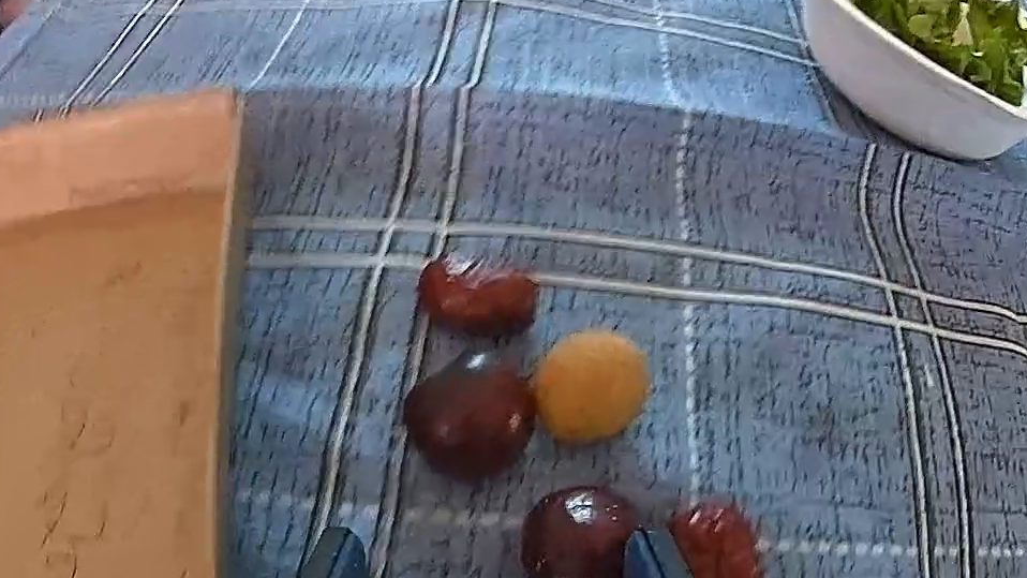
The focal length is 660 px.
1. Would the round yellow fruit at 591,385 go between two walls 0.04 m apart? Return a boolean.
true
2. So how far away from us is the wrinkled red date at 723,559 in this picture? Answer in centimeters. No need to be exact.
The wrinkled red date at 723,559 sits about 13 cm away.
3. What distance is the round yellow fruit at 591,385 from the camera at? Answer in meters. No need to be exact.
The round yellow fruit at 591,385 sits about 0.14 m away.
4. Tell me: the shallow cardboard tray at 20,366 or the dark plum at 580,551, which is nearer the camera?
The dark plum is closest.
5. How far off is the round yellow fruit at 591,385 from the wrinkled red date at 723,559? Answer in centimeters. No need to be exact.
Best guess: 5 cm.
